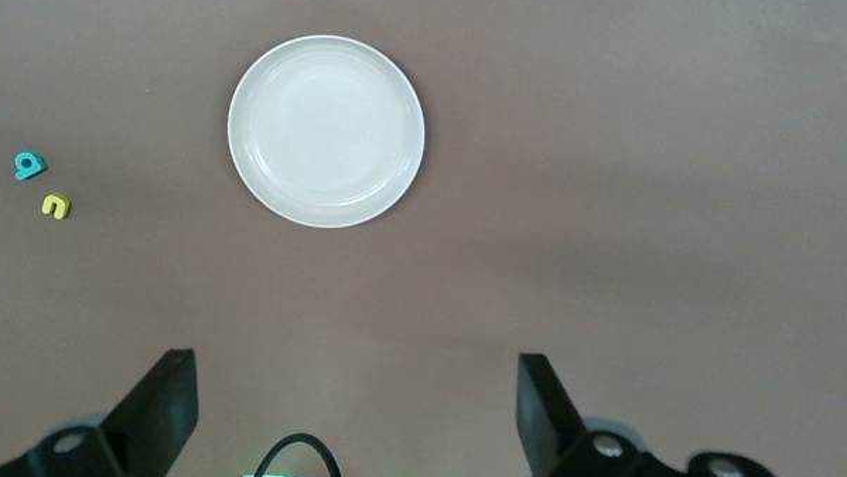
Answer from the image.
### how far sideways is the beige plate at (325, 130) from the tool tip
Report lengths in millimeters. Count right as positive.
-61

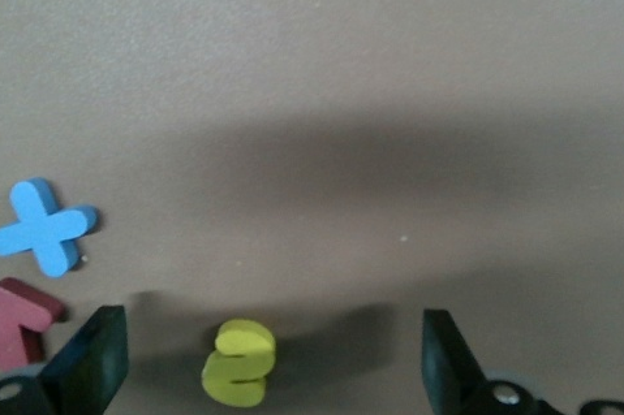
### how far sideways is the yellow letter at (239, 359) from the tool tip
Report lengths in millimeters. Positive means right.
-11

